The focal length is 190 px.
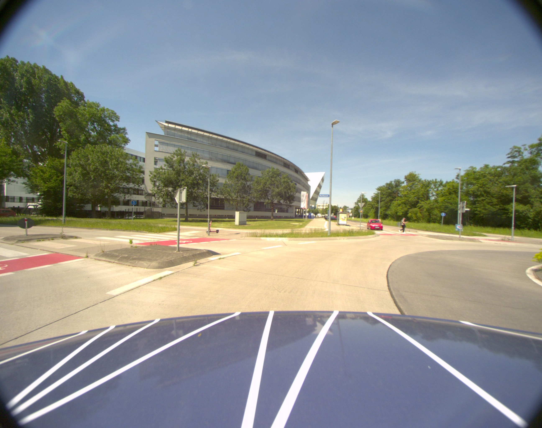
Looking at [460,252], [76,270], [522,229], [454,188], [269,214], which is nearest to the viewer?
[76,270]

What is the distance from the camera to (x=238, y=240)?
12641 millimetres

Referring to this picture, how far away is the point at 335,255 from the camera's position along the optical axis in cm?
874

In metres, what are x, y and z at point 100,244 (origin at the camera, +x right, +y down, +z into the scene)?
(-8.87, 1.46, 9.86)

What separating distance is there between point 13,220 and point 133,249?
30467 mm

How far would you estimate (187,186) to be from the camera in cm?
2811

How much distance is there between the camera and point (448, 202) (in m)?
37.7

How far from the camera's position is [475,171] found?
122 feet

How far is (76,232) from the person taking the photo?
15981mm

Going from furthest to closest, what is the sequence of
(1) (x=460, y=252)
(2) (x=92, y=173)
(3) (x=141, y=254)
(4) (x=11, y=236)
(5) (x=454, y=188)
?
(5) (x=454, y=188) → (2) (x=92, y=173) → (4) (x=11, y=236) → (1) (x=460, y=252) → (3) (x=141, y=254)

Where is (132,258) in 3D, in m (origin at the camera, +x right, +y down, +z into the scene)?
(-4.72, 1.42, 6.41)

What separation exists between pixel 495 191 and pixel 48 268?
45.4 m

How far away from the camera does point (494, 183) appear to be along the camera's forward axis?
31.3 metres

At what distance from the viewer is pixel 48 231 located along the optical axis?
15.5m

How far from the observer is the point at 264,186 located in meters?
37.1

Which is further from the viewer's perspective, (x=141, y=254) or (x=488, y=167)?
(x=488, y=167)

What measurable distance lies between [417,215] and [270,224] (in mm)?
46511

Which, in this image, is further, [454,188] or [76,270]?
[454,188]

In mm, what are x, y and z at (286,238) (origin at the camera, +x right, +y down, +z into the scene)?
(1019, 1608, 13670)

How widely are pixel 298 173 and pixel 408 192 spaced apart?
35.8 metres

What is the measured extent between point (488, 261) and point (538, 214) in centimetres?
2998

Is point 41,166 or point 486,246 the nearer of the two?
point 486,246

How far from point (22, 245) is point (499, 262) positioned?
20852 mm
